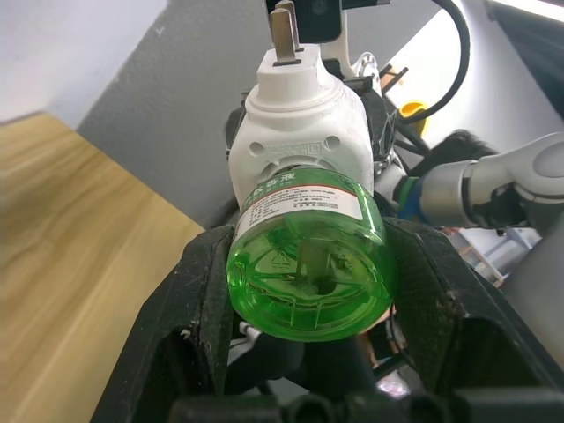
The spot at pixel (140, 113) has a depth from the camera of 0.717 m.
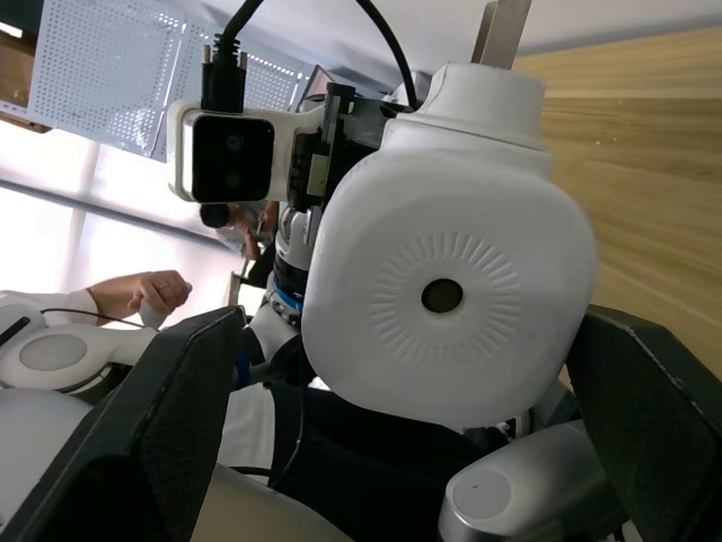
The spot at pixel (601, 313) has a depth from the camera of 0.084 m.
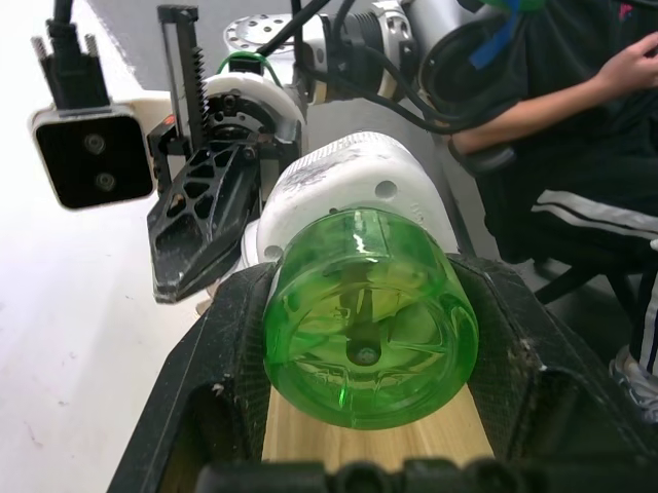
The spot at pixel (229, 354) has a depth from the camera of 0.064 m.
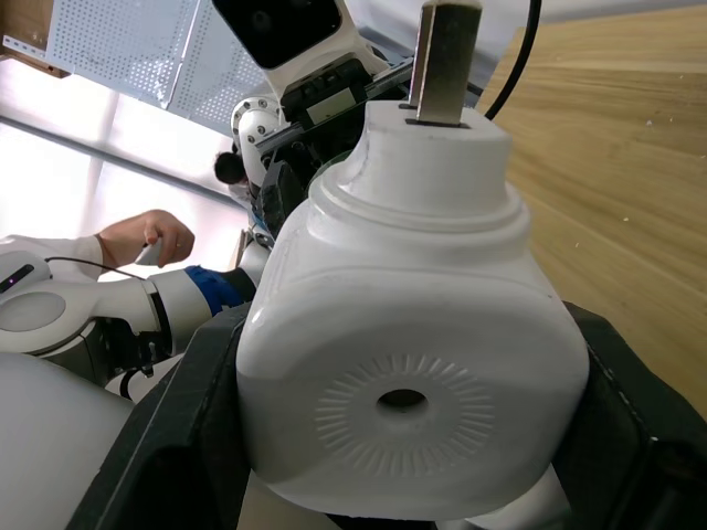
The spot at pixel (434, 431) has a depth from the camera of 0.075 m.
